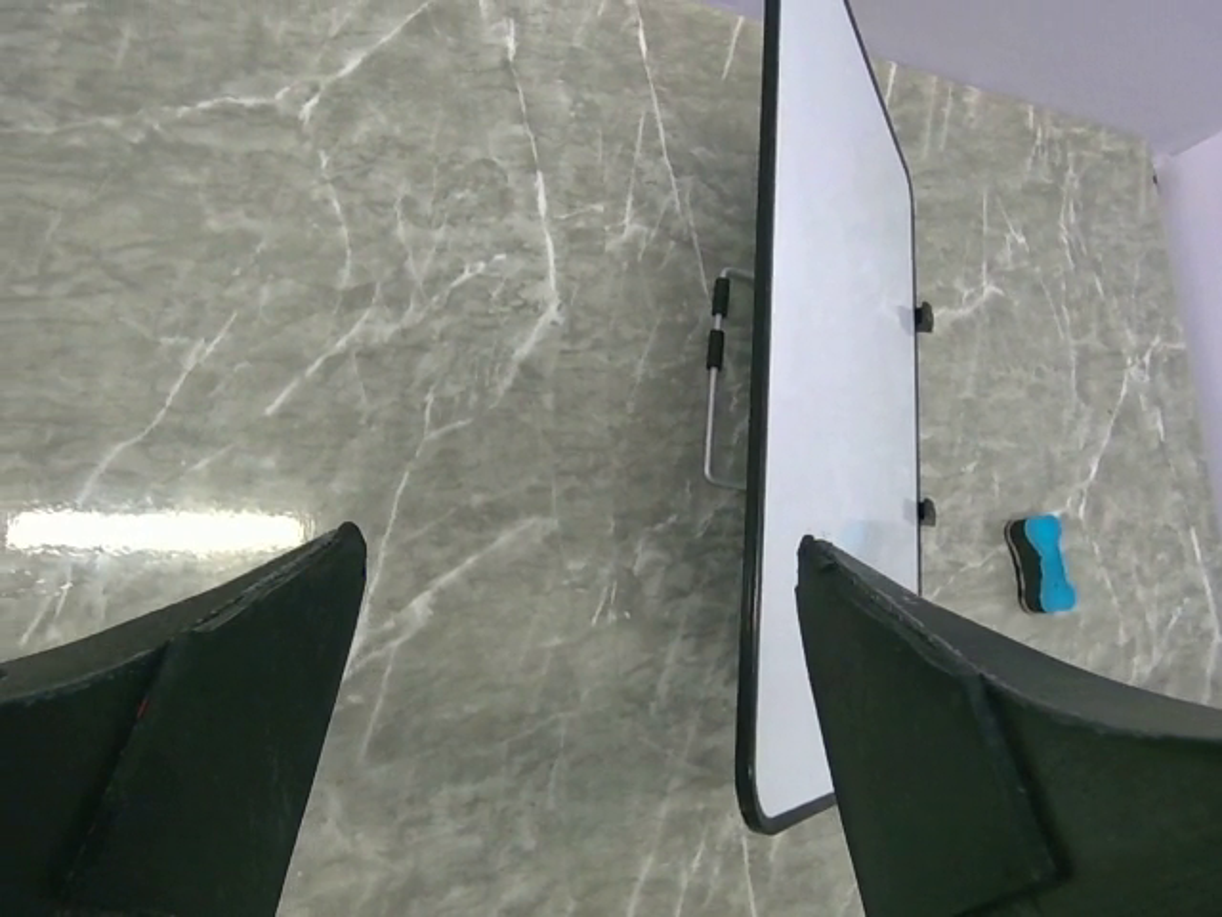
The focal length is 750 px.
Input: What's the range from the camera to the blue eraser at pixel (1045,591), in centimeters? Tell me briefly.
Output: From the viewpoint of this photo, the blue eraser at pixel (1045,591) is 55.0 centimeters away.
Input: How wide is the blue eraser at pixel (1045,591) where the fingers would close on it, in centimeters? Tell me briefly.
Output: The estimated width of the blue eraser at pixel (1045,591) is 3.4 centimeters.
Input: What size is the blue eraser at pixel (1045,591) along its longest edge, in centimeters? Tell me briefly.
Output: The maximum extent of the blue eraser at pixel (1045,591) is roughly 7.1 centimeters.
